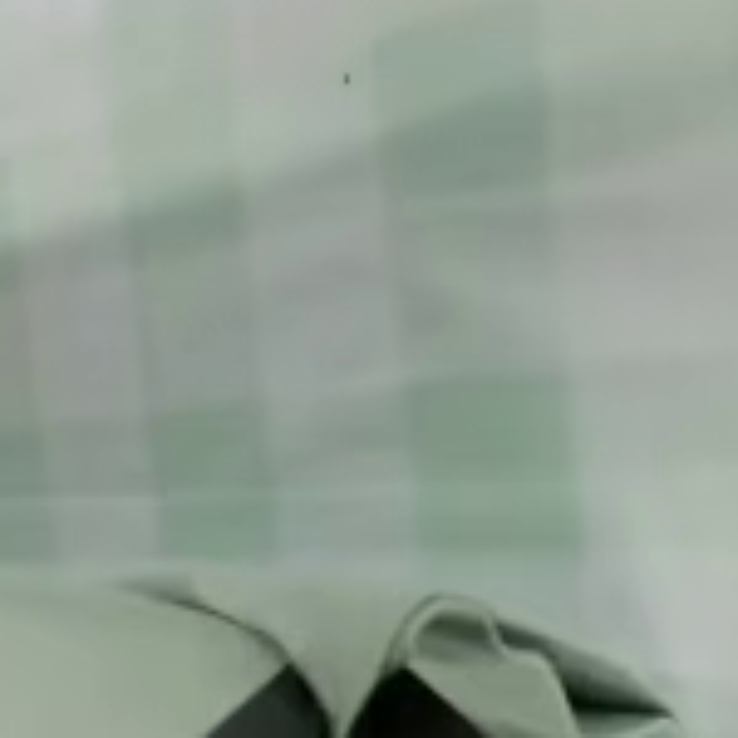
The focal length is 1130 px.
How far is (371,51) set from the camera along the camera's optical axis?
0.27 m

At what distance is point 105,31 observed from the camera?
0.32 metres

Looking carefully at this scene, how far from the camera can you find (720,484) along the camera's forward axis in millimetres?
236

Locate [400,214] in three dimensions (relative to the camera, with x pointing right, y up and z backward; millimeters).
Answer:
(7, 37, -271)

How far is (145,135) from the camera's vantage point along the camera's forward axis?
310mm

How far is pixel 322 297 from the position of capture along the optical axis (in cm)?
28.2

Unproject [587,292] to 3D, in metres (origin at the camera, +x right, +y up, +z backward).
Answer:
(0.047, 0.016, -0.248)

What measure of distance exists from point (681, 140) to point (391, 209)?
0.225ft

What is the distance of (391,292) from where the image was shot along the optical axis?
27.3cm

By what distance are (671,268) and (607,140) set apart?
3.1 cm

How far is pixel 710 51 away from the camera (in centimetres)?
23.5

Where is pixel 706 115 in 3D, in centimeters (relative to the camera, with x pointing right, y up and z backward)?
(6.8, 5.1, -23.5)

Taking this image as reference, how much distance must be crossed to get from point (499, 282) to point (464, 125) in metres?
0.04

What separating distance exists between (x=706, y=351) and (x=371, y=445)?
83 millimetres

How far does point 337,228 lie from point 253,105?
0.134 ft

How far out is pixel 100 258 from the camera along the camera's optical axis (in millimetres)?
320

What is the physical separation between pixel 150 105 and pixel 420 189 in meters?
0.09

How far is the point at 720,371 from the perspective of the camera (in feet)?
0.77
